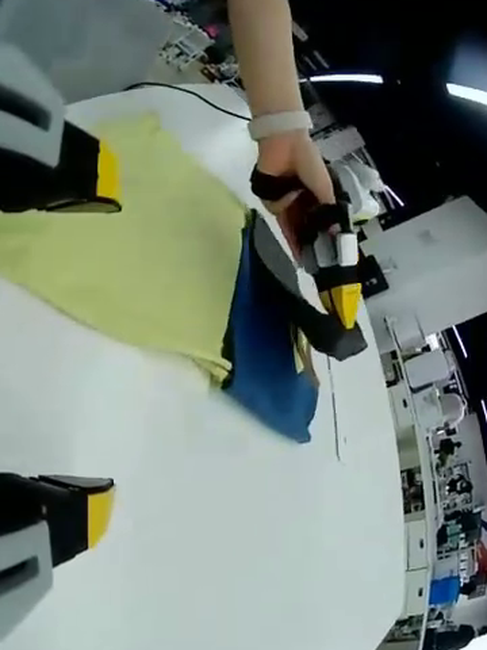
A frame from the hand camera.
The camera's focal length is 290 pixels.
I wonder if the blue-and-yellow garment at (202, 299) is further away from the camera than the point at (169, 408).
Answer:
Yes.
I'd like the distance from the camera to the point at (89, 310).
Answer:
I'd estimate 16.6cm.
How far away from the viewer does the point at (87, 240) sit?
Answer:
About 18.3cm from the camera.
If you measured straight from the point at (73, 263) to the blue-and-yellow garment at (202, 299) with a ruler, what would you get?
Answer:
It's about 13.0cm.
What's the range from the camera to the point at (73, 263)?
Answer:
The point at (73, 263) sits about 16.7cm away.
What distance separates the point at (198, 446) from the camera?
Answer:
Close to 19.6cm.
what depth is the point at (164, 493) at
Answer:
Maybe 15.4cm.
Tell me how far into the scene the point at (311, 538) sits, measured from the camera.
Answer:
25.4cm, roughly.
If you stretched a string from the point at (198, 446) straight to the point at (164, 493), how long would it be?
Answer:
approx 4.8cm
